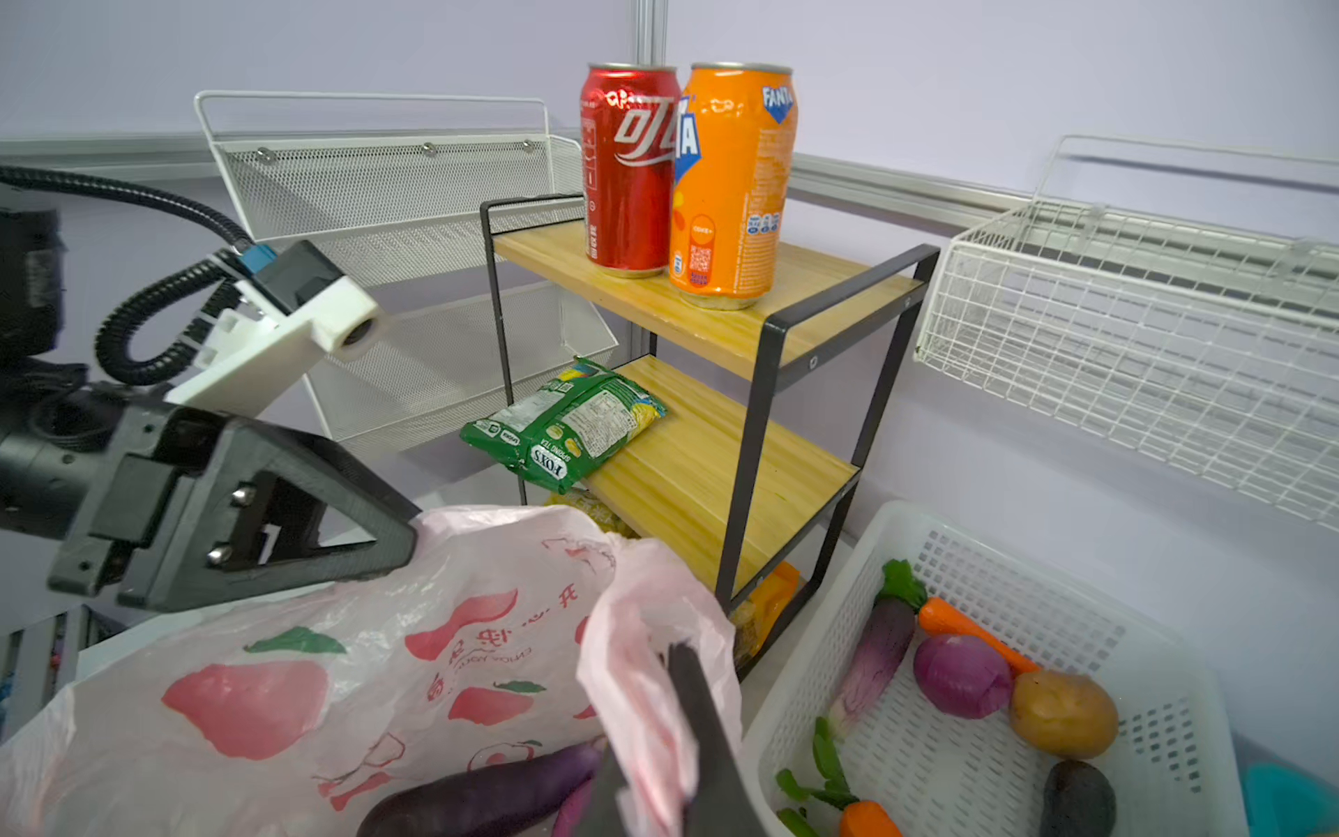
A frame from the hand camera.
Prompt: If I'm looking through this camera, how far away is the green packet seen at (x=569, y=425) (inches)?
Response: 16.4 inches

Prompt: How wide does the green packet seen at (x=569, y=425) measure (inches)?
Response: 5.4 inches

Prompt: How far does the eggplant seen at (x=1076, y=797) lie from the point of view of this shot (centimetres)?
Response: 35.0 centimetres

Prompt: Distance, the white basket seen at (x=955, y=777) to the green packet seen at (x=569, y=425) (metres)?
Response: 0.428 metres

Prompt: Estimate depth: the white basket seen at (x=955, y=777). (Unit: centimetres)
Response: 39.1 centimetres

